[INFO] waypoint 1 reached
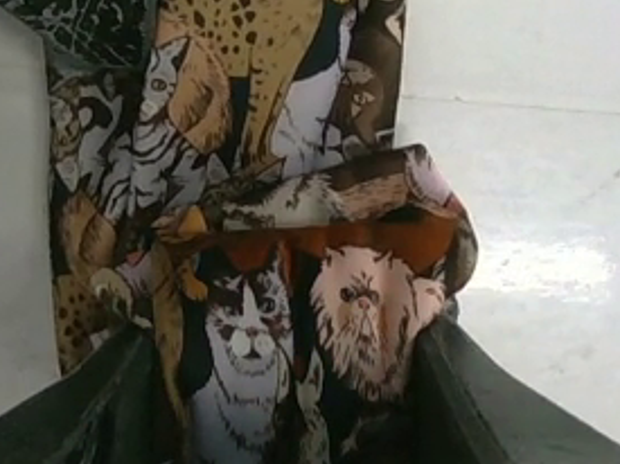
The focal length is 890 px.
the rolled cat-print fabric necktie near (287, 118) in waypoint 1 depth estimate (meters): 0.147
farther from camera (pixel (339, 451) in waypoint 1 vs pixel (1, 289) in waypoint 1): pixel (1, 289) in waypoint 1
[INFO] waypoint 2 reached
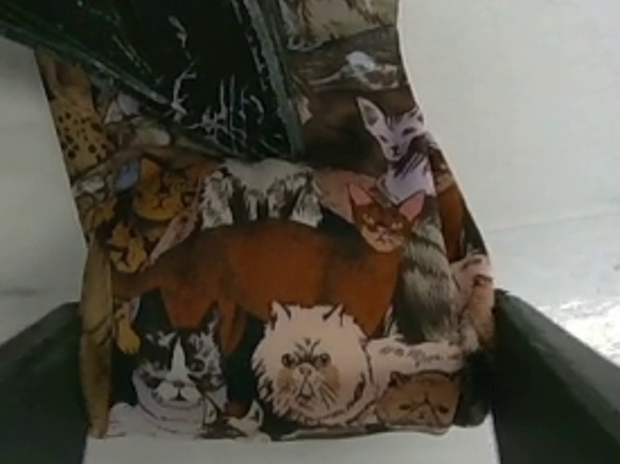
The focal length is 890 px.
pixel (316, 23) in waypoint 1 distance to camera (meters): 0.142
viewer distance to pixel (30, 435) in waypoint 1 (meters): 0.090
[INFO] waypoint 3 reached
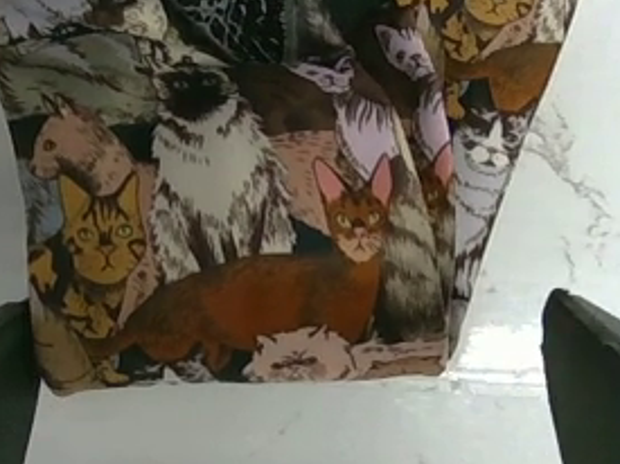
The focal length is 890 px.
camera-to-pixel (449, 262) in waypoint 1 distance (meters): 0.130
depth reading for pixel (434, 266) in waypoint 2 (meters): 0.143
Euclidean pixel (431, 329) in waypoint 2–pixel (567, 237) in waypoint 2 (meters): 0.064
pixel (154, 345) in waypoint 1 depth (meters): 0.125
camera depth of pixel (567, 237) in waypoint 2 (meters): 0.189
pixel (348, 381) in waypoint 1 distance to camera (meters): 0.122
